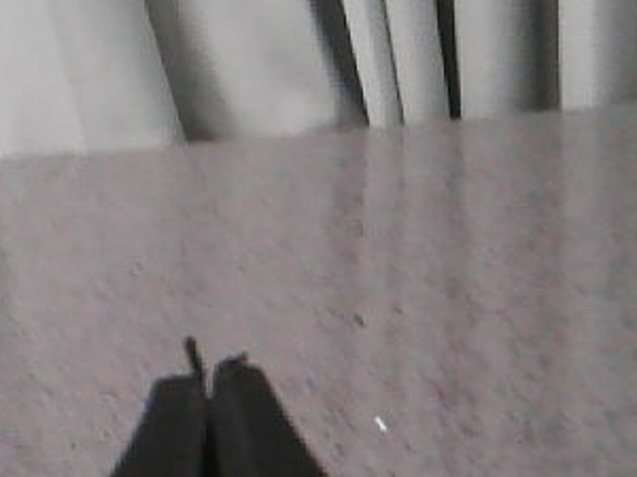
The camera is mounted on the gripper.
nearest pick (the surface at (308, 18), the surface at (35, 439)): the surface at (35, 439)
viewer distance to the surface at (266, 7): 645 mm
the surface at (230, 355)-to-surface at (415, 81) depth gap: 246 mm
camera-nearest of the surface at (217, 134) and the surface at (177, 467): the surface at (177, 467)
